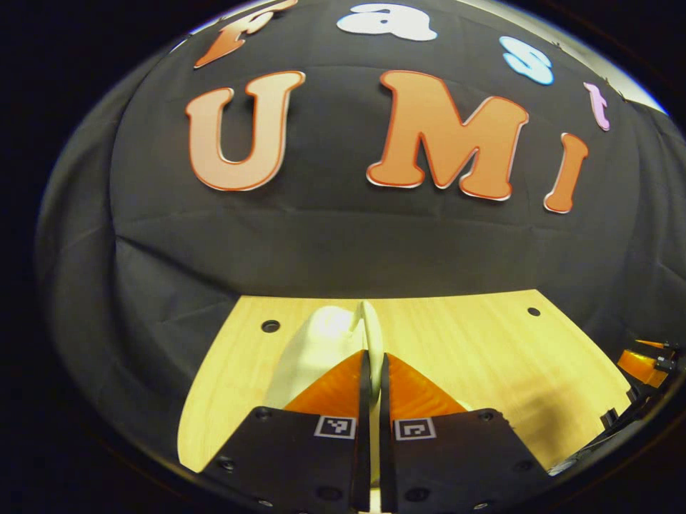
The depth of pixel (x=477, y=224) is 52.2 cm.
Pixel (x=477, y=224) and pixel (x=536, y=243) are 27.7 cm apart.
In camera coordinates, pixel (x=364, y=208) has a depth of 51.6 cm.
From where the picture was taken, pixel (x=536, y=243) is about 54.9 cm away.
